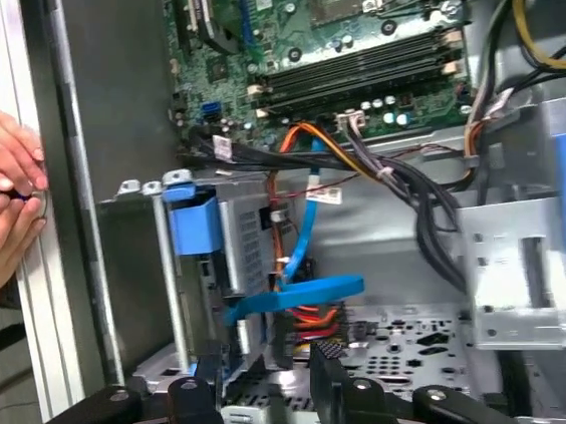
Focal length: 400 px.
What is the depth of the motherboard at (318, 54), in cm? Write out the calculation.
Real size ≈ 24.8 cm
Opposite edges: (170, 54), (464, 54)
Apparent size = 464 - 170 = 294 px
Distance = focal length * real size / apparent size = 400 * 24.8 / 294 = 33.7 cm
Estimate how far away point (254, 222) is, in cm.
26.5
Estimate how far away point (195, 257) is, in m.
0.228
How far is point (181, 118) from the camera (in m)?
0.371
